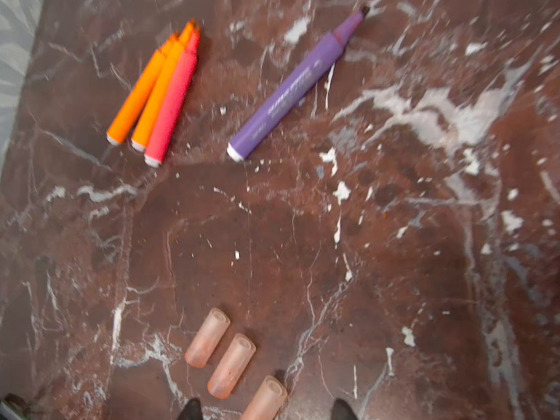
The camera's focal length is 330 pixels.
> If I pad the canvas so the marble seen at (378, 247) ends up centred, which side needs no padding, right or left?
left
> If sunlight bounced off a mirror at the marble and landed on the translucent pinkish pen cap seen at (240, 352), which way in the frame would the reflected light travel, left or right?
left
